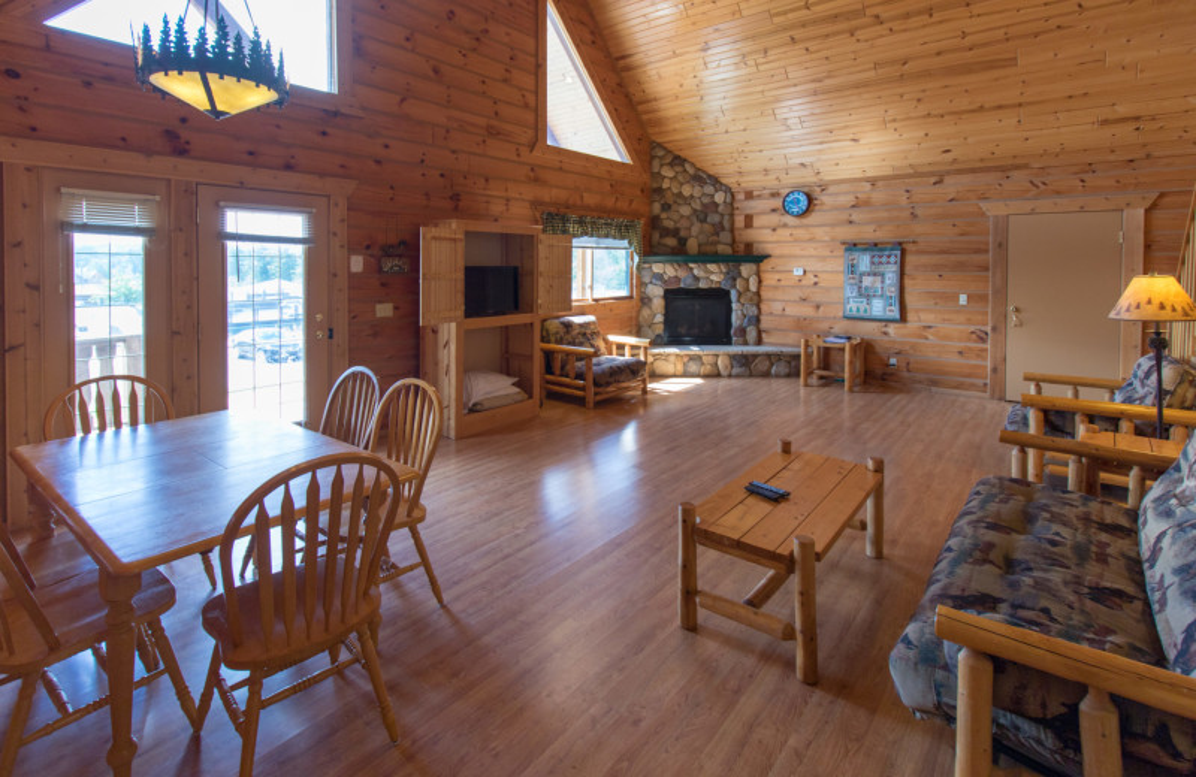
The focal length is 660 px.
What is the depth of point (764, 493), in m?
2.746
